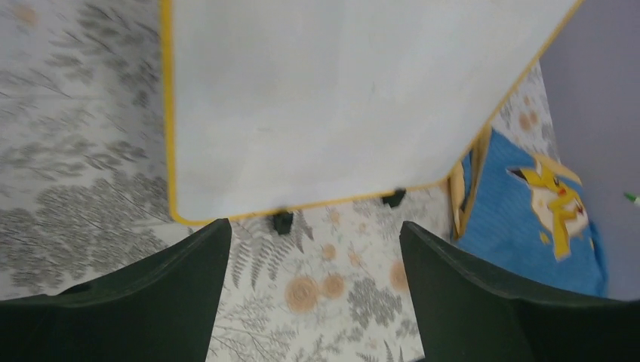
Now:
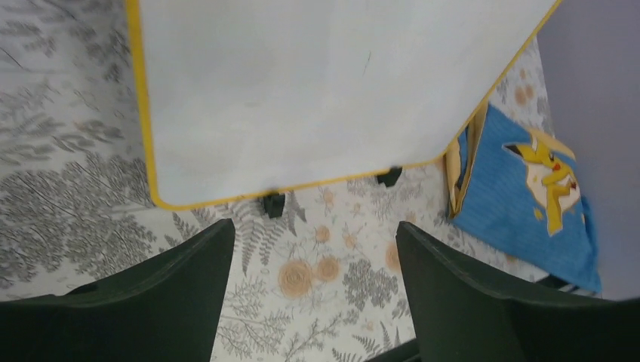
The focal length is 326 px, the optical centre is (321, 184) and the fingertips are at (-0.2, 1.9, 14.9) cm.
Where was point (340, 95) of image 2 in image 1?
[345, 121]
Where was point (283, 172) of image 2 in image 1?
[292, 191]
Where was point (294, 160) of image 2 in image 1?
[303, 180]
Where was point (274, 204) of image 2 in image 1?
[283, 222]
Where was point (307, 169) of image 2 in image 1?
[315, 189]
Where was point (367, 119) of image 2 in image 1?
[372, 144]
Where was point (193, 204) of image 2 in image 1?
[207, 220]
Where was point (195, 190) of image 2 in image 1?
[210, 206]
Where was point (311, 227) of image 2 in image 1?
[318, 245]
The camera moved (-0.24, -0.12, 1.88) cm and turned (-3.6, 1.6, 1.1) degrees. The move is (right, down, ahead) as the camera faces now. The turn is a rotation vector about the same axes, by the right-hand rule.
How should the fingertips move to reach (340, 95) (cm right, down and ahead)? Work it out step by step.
Match in image 1: (345, 121)
Lens distortion: small
Without the rotation = (345, 121) rotated by (3.6, -1.6, -1.1) degrees = (335, 99)
Parallax in x = 335 - 340 = -5 px, too small to triangulate
Depth by eye ≈ 25.8 cm
Right of the camera = (x - centre x) · depth / focal length = (340 - 321) · 25.8 / 326 = 1.5 cm
Down from the camera = (y - centre y) · depth / focal length = (95 - 184) · 25.8 / 326 = -7.0 cm
From the fingertips = (right, down, depth) - fingertips = (1.5, -7.0, 25.8) - (-0.2, 1.9, 14.9) = (1.7, -8.9, 10.9) cm
Between the fingers? no
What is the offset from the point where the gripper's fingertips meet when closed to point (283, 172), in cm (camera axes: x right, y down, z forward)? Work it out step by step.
Match in image 1: (292, 191)
Lens distortion: small
Without the rotation = (292, 191) rotated by (3.6, -1.6, -1.1) degrees = (283, 171)
Parallax in y = 171 - 172 = -1 px, too small to triangulate
Depth by eye ≈ 30.2 cm
Right of the camera = (x - centre x) · depth / focal length = (283 - 321) · 30.2 / 326 = -3.5 cm
Down from the camera = (y - centre y) · depth / focal length = (172 - 184) · 30.2 / 326 = -1.1 cm
From the fingertips = (right, down, depth) - fingertips = (-3.5, -1.1, 30.2) - (-0.2, 1.9, 14.9) = (-3.3, -3.0, 15.3) cm
Between the fingers? no
